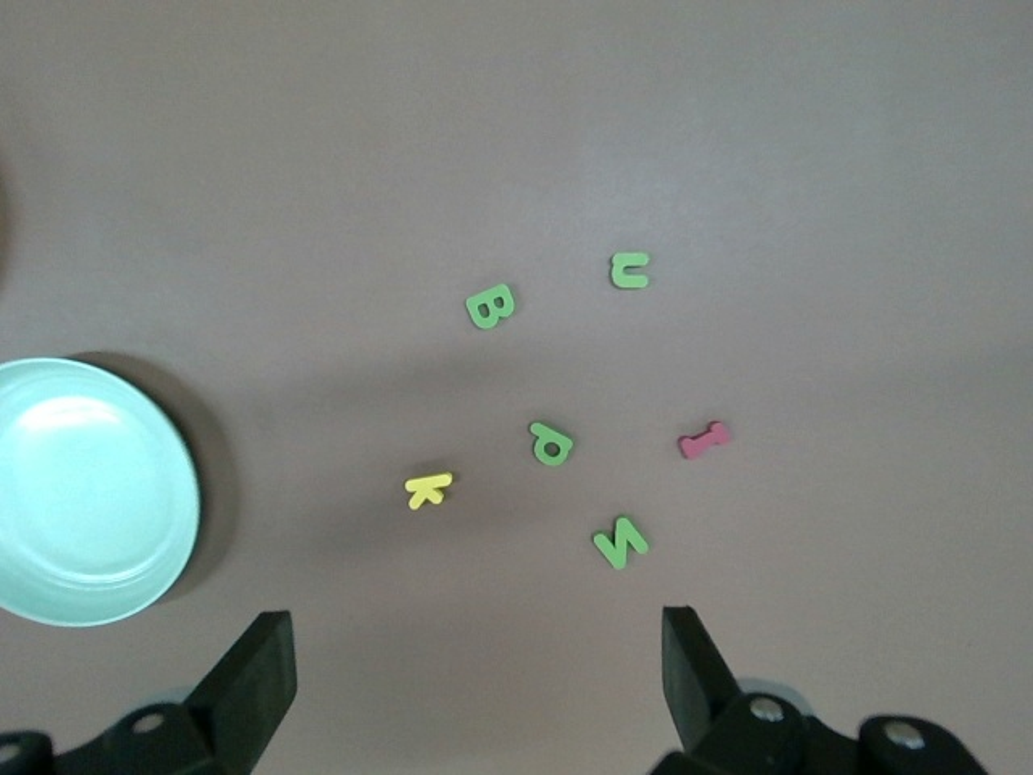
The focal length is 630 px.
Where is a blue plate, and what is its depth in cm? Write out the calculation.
Location: (99, 477)
Edges: (100, 370), (100, 624)
Apparent size = 624 - 370 = 254 px
Actual size: about 18.8 cm
Depth = focal length * actual size / apparent size = 630 * 18.8 / 254 = 46.6 cm
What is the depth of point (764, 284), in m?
0.42
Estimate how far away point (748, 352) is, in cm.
42.9
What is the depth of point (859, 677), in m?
0.47
